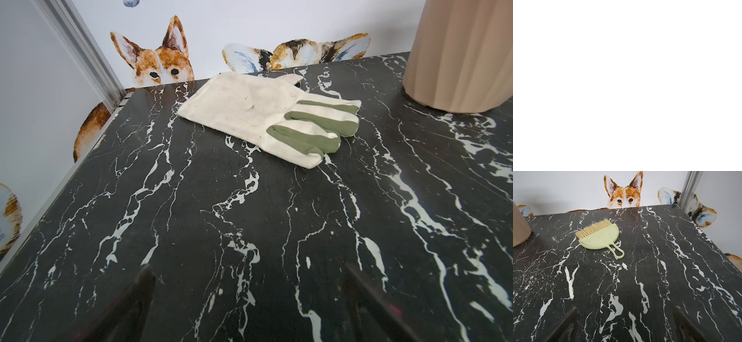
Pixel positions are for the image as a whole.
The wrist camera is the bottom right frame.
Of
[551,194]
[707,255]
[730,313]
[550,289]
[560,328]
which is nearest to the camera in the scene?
[560,328]

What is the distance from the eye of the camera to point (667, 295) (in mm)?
173

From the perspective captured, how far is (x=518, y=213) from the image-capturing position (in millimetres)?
261

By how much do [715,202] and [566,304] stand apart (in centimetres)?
46.7

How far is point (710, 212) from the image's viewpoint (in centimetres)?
31.7

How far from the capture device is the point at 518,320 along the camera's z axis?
0.512 feet

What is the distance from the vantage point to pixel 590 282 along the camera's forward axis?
19.5 cm

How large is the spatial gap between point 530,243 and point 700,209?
0.569 metres

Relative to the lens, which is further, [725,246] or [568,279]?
[725,246]

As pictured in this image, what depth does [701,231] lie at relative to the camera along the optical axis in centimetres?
28.3

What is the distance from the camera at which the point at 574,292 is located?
184mm

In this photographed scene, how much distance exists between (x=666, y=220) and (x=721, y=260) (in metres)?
0.180

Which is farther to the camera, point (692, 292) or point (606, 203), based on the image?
point (606, 203)

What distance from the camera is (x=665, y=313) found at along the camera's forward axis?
0.155 metres

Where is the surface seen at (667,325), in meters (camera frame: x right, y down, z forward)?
(0.061, 0.098, 0.146)

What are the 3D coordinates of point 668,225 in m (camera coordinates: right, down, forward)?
(0.131, -0.091, 0.307)

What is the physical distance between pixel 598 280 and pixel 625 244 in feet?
0.371

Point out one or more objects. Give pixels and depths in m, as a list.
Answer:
- dustpan (600,238): 0.268 m
